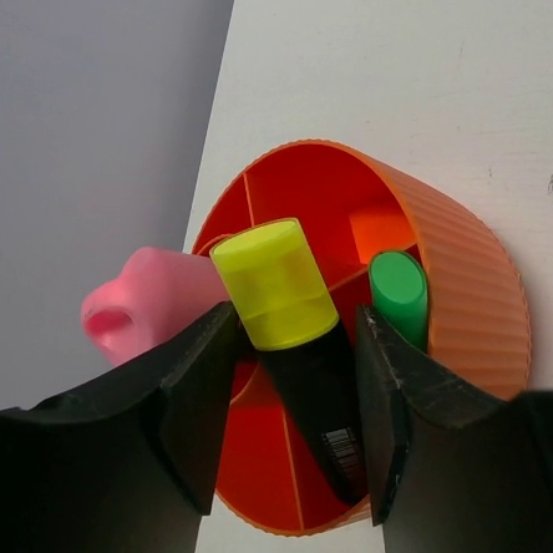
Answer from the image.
which way to nudge the arm for the green cap seen at column 397, row 275, left or right -> I'd say right.
Please report the distance between the fingertips and the pink highlighter. In inches, please. -> About 1.5 inches from the pink highlighter.
Tell me the gap between the fingertips and the yellow cap seen at column 267, row 267. In inches, please. -> I'd put it at 1.0 inches.
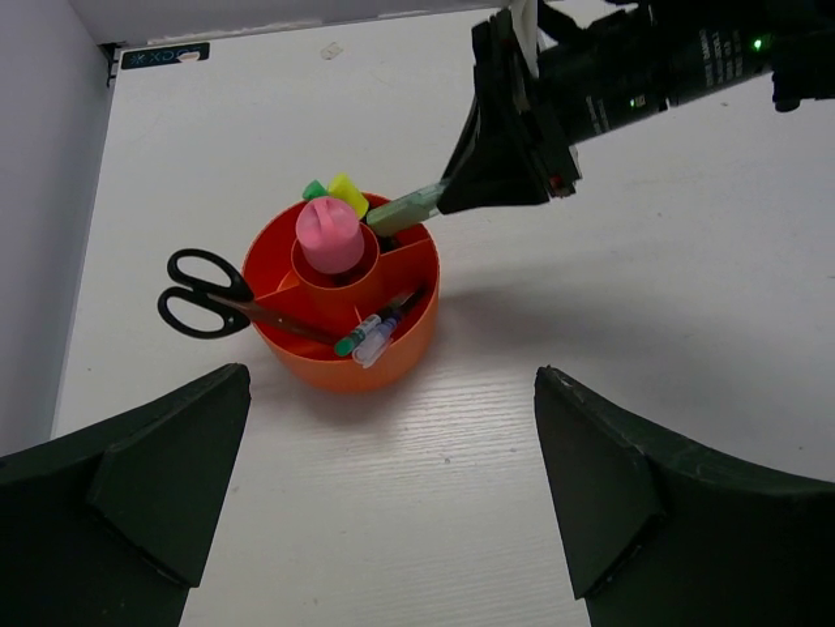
which way to nudge the arm for the black-handled scissors, left or right -> I'd say left.
Please report the distance between the fingertips and the pink highlighter. In inches, please. -> About 7.5 inches from the pink highlighter.
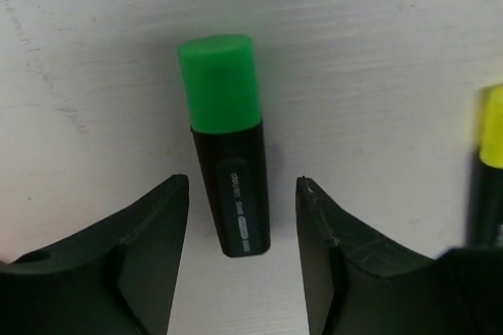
Please report the distance between the fingertips and the black marker seen at column 218, row 69. In inches, please. -> About 1.7 inches from the black marker seen at column 218, row 69.
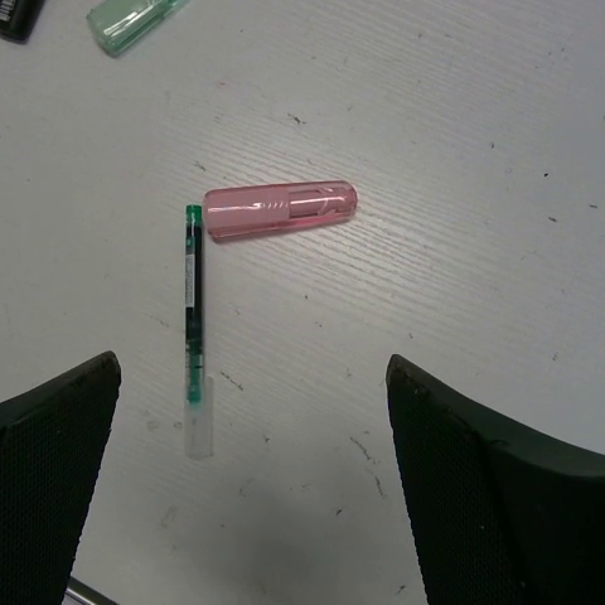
Please report the distance between the fingertips and the pink highlighter seen at column 242, row 211. In inches, please. -> About 5.7 inches from the pink highlighter seen at column 242, row 211.
